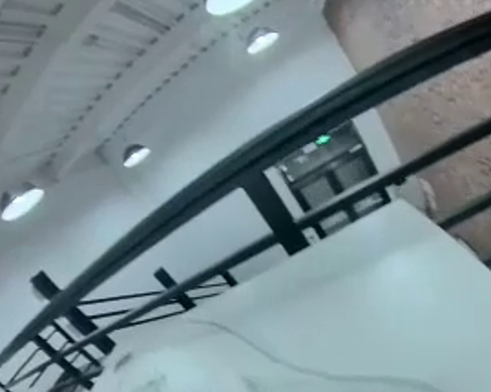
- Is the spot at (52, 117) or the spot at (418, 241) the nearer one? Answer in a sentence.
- The closer one is the spot at (418, 241).
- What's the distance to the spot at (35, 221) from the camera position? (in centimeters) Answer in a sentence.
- It's about 404 centimeters away.
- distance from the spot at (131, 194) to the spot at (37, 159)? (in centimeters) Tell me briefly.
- Just about 216 centimeters.
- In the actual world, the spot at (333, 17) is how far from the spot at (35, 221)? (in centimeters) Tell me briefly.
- Roughly 583 centimeters.
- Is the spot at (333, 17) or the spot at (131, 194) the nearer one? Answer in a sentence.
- Pretty sure it's the spot at (333, 17).
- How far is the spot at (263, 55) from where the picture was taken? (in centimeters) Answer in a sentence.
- It's about 507 centimeters away.
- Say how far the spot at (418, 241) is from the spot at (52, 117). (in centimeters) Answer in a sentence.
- My estimate is 467 centimeters.
